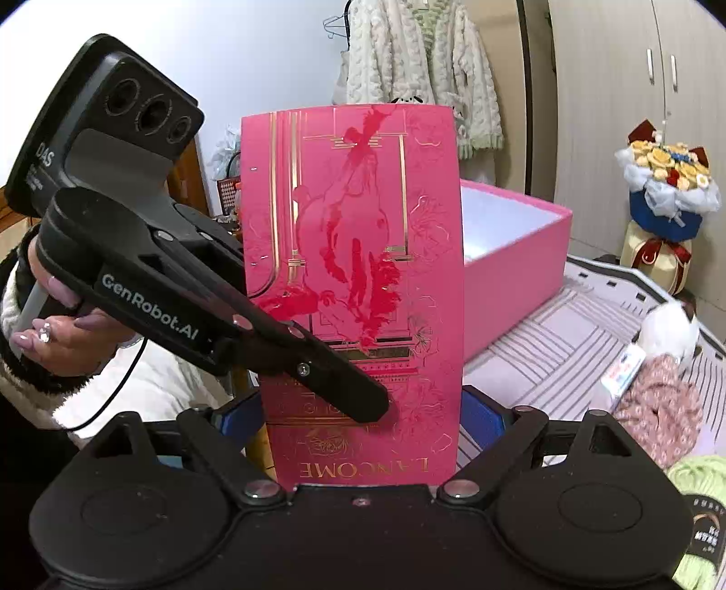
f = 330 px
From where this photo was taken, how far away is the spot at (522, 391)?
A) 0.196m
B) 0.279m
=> B
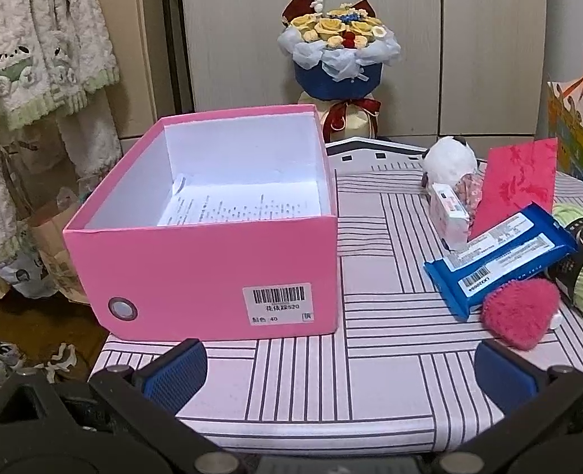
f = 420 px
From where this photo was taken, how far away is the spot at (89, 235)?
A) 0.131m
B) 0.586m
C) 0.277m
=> C
